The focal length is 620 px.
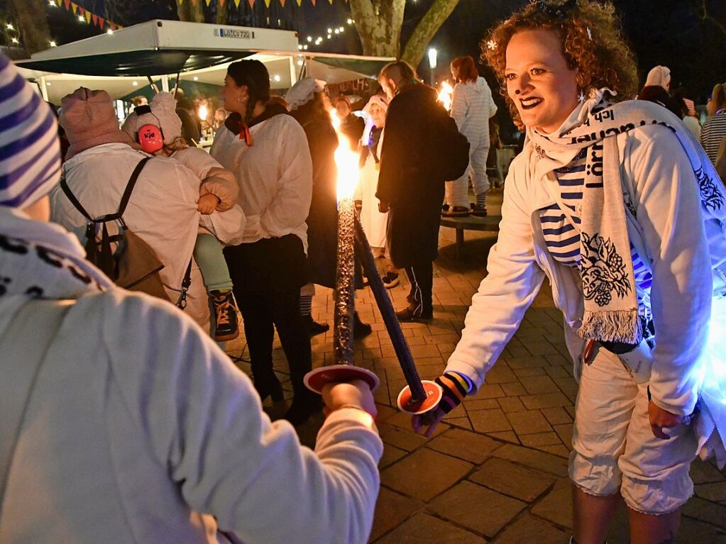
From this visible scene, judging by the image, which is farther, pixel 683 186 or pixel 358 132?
pixel 358 132

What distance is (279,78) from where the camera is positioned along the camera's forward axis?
1131 centimetres

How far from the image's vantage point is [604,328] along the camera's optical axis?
7.05 ft

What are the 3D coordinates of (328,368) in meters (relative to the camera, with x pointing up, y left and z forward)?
(-0.20, 0.07, 1.29)

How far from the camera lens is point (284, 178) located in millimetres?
4031

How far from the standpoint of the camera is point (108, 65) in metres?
8.95

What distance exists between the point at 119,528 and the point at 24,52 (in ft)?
53.6

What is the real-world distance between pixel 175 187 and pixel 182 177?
0.07m

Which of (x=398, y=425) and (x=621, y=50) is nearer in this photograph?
(x=621, y=50)

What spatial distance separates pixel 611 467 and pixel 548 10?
5.78ft

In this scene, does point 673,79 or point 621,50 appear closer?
point 621,50

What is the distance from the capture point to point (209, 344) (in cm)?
93

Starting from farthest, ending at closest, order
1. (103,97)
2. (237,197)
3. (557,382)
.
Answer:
1. (557,382)
2. (237,197)
3. (103,97)

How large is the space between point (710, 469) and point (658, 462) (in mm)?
1625

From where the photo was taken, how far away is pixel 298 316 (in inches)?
171

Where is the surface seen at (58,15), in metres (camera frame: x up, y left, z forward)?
(13.15, 15.63, 31.81)

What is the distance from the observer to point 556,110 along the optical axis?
230cm

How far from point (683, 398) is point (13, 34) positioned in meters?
25.5

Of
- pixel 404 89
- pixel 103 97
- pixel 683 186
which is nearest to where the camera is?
pixel 683 186

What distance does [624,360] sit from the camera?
2.21 metres

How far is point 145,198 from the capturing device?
9.77 feet

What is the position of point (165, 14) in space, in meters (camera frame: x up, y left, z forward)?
(16.37, 12.54, 39.38)

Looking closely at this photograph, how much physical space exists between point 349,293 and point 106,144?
2.00 meters
